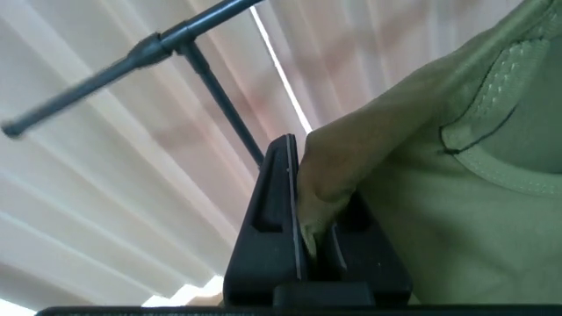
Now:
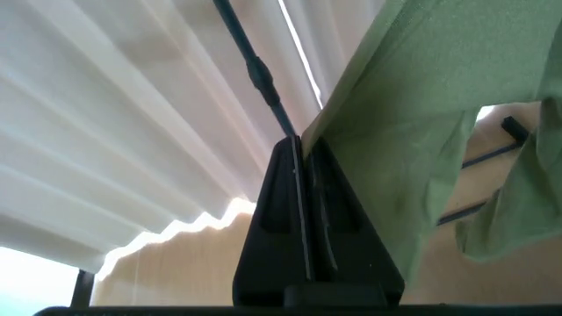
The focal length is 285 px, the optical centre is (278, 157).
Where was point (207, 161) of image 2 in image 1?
[222, 231]
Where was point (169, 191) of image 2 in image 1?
[184, 257]
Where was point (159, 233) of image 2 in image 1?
[170, 296]
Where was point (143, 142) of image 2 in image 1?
[165, 213]
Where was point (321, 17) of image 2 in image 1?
[328, 112]
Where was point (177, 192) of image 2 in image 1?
[192, 258]
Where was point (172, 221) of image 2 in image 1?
[183, 284]
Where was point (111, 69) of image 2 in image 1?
[144, 154]
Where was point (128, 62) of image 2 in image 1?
[159, 148]
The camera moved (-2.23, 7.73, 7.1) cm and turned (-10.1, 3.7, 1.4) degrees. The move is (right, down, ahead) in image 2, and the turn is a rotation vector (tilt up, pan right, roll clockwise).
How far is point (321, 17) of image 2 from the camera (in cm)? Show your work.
In image 1: (328, 112)
Lens distortion: small
Corrected for the turn = (328, 112) rotated by (10.1, -3.7, -1.4) degrees = (309, 58)
Shift in y = 58 − 17 = 41 px
Pixels from centre = 58 − 157 = -99 px
Depth = (focal length × move down − pixels from centre × move ahead) ÷ shift = (285 × 7.73 − (-99) × 7.1) ÷ 41 = (2203.05 − (-702.9)) ÷ 41 = 2905.95 ÷ 41 = 70.9 cm
